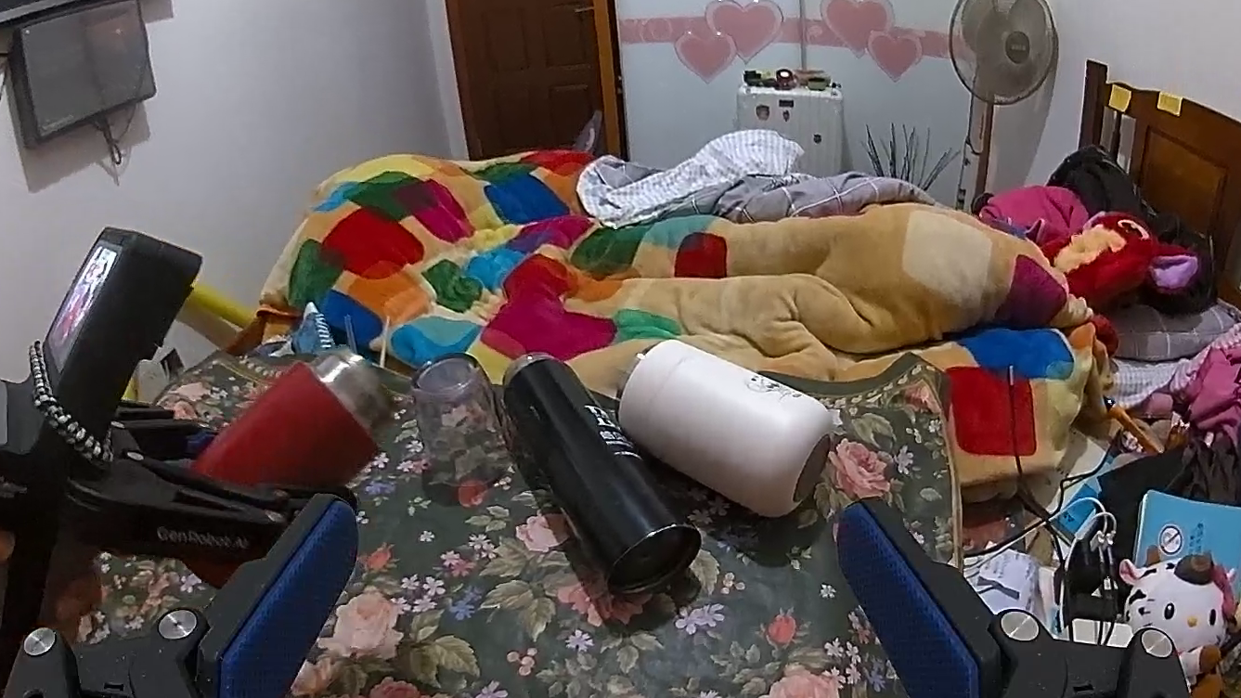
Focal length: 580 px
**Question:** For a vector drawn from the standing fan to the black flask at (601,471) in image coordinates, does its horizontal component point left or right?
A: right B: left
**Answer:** B: left

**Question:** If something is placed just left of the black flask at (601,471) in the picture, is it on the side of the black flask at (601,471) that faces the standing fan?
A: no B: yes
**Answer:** A: no

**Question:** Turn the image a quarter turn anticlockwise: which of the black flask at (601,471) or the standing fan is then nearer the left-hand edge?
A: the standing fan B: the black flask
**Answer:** A: the standing fan

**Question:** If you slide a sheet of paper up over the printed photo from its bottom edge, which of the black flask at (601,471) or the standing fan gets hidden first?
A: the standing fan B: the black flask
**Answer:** B: the black flask

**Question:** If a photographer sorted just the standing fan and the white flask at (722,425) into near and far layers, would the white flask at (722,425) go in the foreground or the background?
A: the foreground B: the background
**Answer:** A: the foreground

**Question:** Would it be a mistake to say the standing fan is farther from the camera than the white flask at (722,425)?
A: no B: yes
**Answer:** A: no

